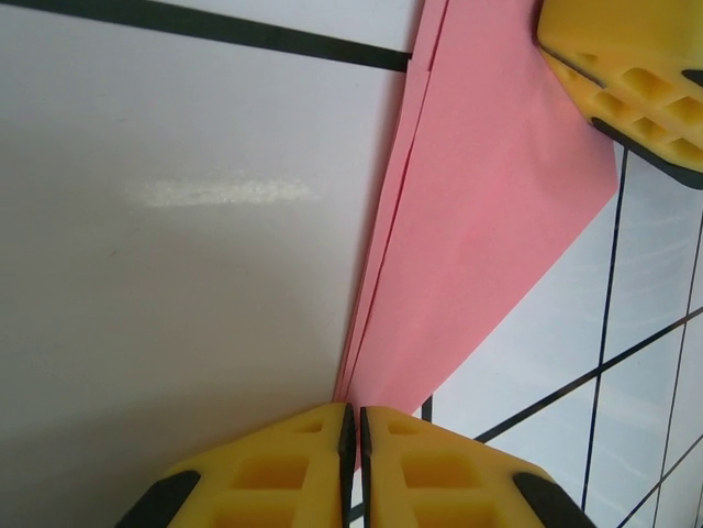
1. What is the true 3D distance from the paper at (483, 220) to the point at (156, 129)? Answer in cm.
8.0
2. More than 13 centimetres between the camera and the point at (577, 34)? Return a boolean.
False
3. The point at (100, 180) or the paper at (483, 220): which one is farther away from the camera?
paper at (483, 220)
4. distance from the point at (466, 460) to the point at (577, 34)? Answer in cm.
9.6
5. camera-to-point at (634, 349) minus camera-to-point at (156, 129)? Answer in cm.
12.8
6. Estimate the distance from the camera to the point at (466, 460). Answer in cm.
6.9
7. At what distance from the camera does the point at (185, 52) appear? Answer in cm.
6.4
